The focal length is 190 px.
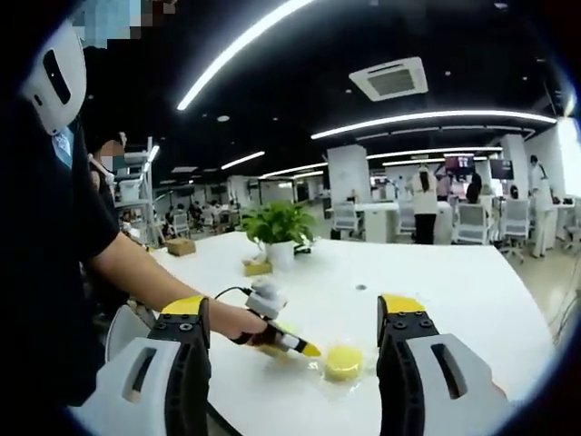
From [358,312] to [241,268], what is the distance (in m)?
0.66

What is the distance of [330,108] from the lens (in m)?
3.16

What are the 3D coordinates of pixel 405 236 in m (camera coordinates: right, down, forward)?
(1.999, 0.386, 2.978)

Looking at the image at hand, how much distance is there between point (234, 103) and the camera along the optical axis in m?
2.72

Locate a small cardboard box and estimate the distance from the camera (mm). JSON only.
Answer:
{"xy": [180, 246], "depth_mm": 1231}

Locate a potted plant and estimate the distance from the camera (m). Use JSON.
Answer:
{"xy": [280, 226], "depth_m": 0.865}

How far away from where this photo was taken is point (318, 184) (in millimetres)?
5822

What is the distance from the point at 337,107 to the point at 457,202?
2.73m

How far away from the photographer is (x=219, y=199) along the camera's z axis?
18.708 ft

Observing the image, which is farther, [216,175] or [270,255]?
[216,175]

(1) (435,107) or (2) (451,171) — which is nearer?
(2) (451,171)

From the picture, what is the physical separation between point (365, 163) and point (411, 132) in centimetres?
177.7

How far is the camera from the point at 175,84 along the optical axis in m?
1.83

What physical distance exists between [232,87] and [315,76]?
3.959ft

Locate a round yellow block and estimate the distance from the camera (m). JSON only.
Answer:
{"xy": [343, 361], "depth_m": 0.274}

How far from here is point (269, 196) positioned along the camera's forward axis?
5.76m

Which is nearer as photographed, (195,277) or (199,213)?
(195,277)

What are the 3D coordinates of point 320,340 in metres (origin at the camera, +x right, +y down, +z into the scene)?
(0.067, 0.306, 0.394)

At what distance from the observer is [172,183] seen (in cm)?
563.7

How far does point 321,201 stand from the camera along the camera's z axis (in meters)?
5.80
